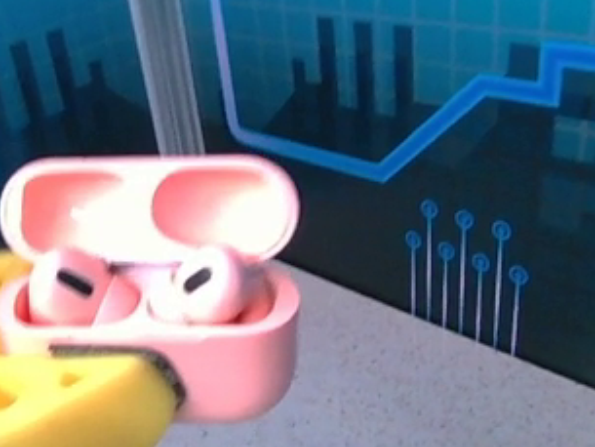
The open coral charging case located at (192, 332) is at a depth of 0.141 m.
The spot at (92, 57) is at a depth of 0.825 m.
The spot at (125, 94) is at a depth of 0.872 m.
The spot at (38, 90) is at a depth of 0.787 m.
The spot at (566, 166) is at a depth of 0.622 m.
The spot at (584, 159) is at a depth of 0.608 m.
